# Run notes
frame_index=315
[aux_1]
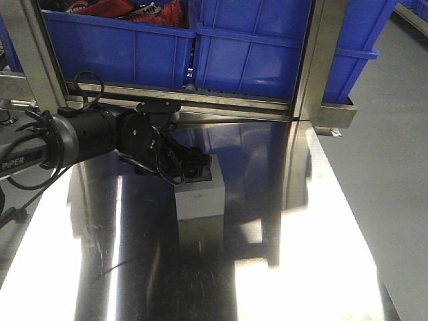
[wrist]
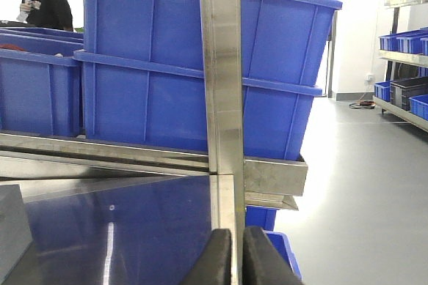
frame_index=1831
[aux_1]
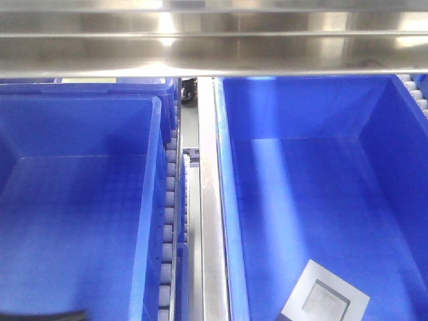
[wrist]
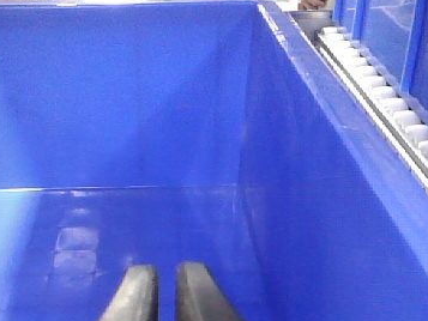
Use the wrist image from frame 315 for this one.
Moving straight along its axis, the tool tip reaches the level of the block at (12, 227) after 10 inches.
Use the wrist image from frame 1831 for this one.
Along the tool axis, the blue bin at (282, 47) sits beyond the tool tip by 11 inches.
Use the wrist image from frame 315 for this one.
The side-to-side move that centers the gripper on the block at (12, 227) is 10 inches left.
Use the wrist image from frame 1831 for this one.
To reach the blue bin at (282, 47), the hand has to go right.
